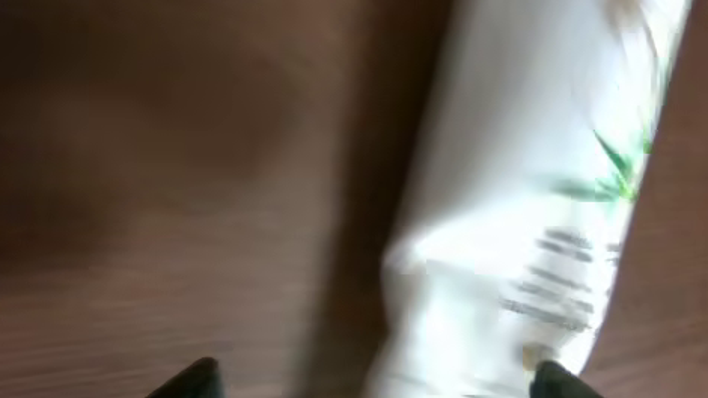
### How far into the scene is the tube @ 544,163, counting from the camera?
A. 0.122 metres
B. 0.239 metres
A

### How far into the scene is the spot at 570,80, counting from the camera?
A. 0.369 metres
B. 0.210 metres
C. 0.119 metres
C

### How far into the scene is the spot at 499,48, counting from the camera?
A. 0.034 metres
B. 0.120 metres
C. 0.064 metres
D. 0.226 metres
B

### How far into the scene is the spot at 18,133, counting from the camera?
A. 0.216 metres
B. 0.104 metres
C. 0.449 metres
B

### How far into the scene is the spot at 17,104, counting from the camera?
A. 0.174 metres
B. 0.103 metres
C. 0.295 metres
B

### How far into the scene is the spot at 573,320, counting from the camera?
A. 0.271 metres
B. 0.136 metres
B

